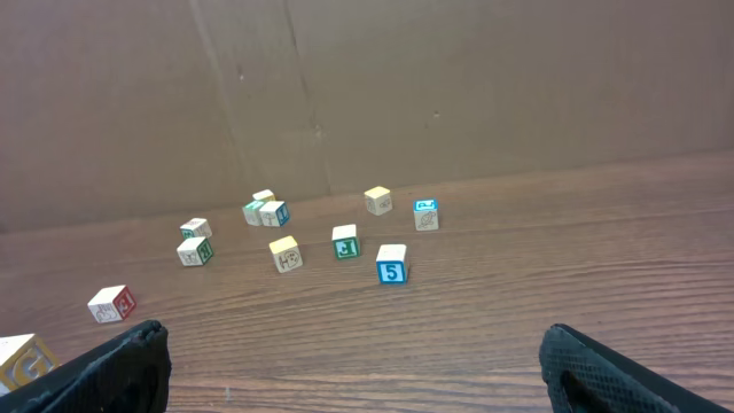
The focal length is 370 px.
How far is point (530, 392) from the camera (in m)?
0.264
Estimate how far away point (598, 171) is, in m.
0.554
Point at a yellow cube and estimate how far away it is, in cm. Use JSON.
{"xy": [29, 360], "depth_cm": 22.5}
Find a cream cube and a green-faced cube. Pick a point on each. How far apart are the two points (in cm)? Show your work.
Cream cube: pixel (283, 247), depth ≈ 45.5 cm
Green-faced cube: pixel (345, 240), depth ≈ 45.3 cm
Offset across the image ≈ 7.6 cm
Depth offset = 45.5 − 45.3 = 0.2 cm
Straight-line distance = √(offset across the image² + depth offset²) = √(7.6² + 0.2²) = 7.6 cm
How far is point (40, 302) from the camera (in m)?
0.502
